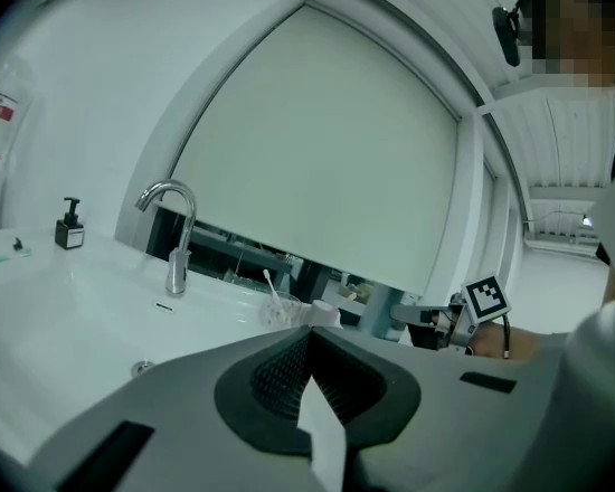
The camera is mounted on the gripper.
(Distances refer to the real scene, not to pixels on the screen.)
dist the point at (x=243, y=185) to the point at (x=225, y=111): 34 cm
dist the point at (x=309, y=267) to the point at (x=181, y=164): 77 cm
dist the point at (x=328, y=117) to the point at (x=281, y=195): 45 cm
depth to the point at (x=243, y=185): 62 cm
estimated depth of the point at (x=225, y=111): 55 cm
